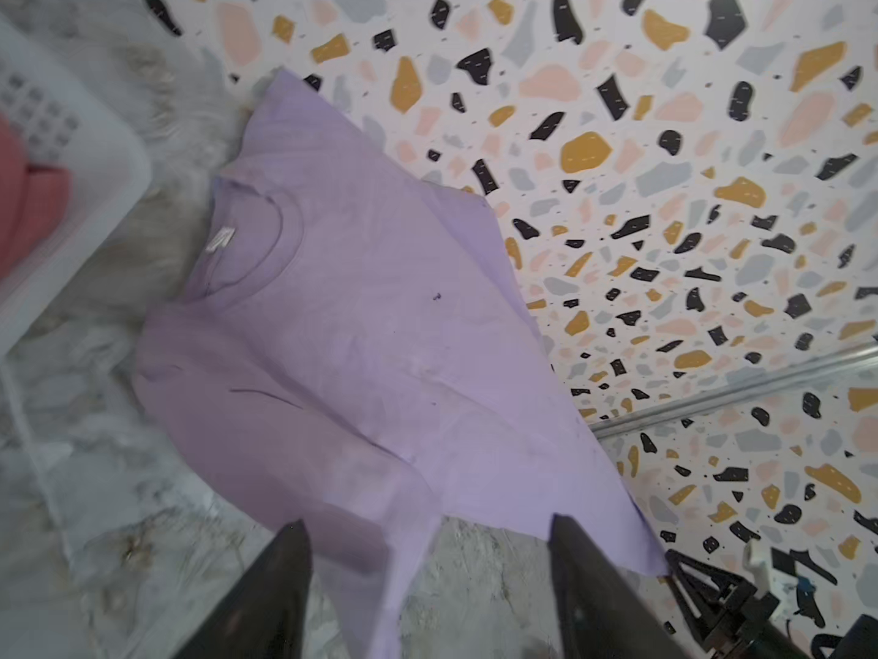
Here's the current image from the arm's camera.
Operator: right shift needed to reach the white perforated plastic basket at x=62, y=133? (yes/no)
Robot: No
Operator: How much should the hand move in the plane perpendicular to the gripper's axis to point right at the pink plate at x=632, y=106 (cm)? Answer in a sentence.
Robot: I can't find the pink plate in this picture.
